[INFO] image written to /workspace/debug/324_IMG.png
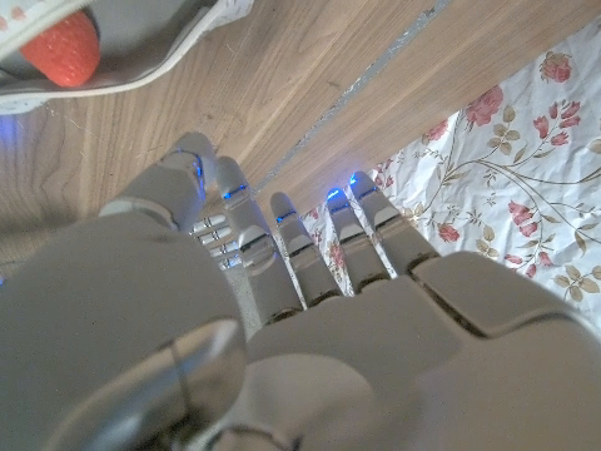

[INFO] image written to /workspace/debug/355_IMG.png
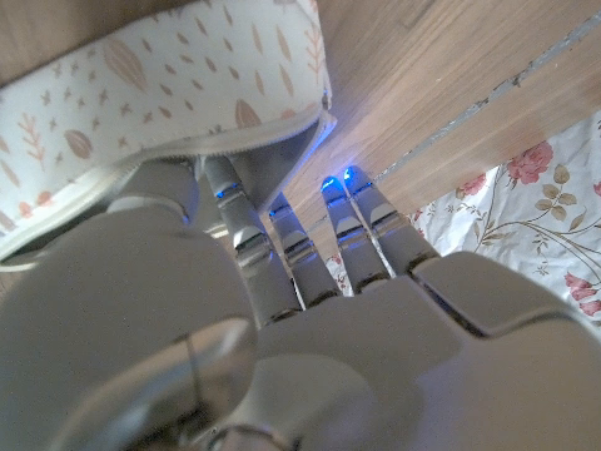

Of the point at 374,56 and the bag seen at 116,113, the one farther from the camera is the point at 374,56.
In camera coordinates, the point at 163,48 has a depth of 0.100m.
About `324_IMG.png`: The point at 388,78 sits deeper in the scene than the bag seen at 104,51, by 0.134m.
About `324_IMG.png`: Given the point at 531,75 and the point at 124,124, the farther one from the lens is the point at 531,75.
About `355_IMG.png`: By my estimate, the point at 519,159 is 0.422m from the camera.
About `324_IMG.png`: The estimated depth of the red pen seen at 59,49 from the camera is 0.174m.
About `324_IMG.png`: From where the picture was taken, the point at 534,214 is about 0.409m away.
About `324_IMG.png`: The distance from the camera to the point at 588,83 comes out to 0.355m.
